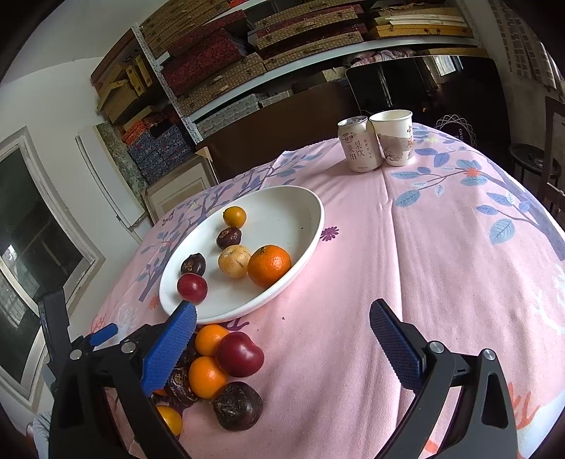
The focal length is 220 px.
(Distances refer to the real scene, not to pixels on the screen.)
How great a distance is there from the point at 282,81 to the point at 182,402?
142.5 cm

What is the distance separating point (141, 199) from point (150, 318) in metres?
1.459

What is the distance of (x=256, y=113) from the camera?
3.317 feet

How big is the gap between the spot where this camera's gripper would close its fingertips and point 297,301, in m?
0.087

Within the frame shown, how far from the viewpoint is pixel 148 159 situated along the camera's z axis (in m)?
1.297

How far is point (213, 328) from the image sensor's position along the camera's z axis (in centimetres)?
18.7

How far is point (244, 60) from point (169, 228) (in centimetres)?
92.9

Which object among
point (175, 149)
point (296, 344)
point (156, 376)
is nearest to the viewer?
point (156, 376)

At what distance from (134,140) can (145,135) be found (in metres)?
0.121

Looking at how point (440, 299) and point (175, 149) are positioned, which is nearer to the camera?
point (440, 299)

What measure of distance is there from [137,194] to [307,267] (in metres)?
1.627

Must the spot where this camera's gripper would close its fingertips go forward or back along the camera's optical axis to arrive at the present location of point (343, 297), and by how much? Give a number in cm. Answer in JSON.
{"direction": "forward", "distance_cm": 6.2}

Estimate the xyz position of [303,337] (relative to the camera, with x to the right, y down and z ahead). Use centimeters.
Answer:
(1.7, 8.5, 17.8)

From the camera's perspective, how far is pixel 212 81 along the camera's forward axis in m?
0.889

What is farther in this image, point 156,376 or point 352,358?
point 352,358

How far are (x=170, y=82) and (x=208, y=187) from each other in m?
0.688

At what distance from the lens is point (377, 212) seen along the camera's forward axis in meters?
0.255

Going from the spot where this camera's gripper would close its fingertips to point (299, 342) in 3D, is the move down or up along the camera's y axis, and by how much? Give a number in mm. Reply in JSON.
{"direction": "down", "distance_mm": 53}

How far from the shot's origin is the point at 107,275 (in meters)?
1.021

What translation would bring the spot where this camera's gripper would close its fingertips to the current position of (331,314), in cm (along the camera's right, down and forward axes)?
(4.1, 2.9, 5.4)

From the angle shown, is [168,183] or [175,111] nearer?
[175,111]

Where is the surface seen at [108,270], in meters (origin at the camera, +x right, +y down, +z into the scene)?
(-1.116, 0.186, 1.040)

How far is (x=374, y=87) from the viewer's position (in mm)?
752

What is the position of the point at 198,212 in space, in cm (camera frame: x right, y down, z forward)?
(-22.4, -7.4, 53.8)

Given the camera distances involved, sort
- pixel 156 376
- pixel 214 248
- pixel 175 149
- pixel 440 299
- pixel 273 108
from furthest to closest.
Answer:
pixel 175 149
pixel 273 108
pixel 214 248
pixel 440 299
pixel 156 376

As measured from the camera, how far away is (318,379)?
0.468 ft

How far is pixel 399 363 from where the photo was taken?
0.071 m
